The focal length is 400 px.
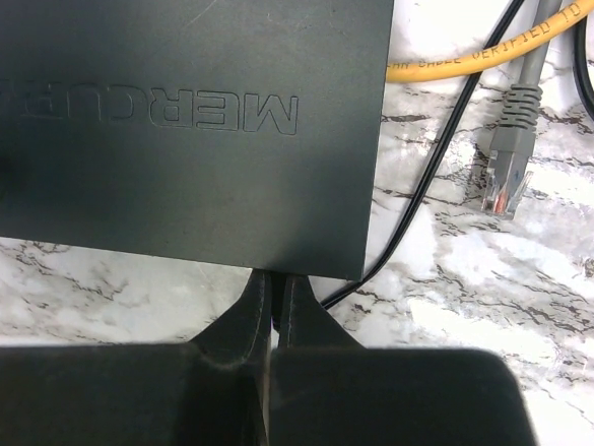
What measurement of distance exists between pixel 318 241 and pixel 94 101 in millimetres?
82

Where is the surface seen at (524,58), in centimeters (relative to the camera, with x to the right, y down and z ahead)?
(7.5, -5.4, 12.9)

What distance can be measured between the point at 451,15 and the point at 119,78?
0.361 ft

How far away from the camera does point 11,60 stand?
12.5 cm

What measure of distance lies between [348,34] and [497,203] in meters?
0.07

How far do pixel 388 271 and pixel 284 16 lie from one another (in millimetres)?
95

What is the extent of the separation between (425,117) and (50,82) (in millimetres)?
124

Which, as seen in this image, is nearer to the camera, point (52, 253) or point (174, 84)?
point (174, 84)

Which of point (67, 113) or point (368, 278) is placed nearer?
point (67, 113)

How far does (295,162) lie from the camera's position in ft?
0.39

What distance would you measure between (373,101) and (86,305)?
0.15 metres

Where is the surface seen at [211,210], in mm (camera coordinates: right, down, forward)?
(-27, -4, 126)

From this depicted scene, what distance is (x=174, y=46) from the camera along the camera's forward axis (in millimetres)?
116

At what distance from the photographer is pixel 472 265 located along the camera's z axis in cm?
14.8

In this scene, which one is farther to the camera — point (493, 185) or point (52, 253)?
point (52, 253)

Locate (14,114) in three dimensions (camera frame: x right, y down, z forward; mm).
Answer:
(-92, -35, 129)

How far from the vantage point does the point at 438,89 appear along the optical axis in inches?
5.44

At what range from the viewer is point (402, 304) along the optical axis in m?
0.15

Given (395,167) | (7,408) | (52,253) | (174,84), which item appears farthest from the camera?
(52,253)

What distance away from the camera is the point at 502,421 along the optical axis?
3.0 cm

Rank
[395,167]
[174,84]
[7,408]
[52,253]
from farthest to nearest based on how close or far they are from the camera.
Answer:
1. [52,253]
2. [395,167]
3. [174,84]
4. [7,408]

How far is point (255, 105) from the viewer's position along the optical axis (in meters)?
0.12

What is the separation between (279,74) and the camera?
11.3 centimetres
